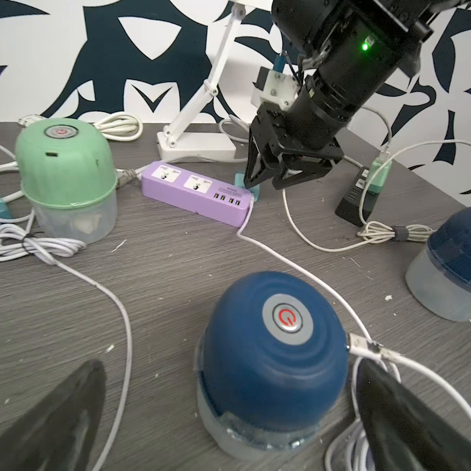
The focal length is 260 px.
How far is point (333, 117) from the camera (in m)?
0.26
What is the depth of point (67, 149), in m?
0.24
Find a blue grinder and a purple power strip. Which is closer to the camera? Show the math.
Blue grinder: pixel (272, 347), depth ≈ 13.9 cm
Purple power strip: pixel (212, 198), depth ≈ 36.3 cm
Comparison: 13.9 < 36.3
Closer: blue grinder
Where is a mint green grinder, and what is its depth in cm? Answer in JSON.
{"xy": [63, 154], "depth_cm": 23.8}
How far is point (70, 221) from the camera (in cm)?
27.0
